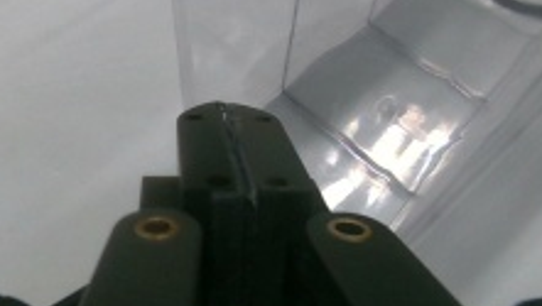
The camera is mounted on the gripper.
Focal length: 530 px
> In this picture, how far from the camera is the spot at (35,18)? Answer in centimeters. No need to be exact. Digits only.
18
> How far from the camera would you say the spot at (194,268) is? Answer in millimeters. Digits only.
71
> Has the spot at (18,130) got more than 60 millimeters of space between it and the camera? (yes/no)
Yes
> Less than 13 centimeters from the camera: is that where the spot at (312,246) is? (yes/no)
Yes
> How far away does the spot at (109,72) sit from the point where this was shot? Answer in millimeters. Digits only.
172
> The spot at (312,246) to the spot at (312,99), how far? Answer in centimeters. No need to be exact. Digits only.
10
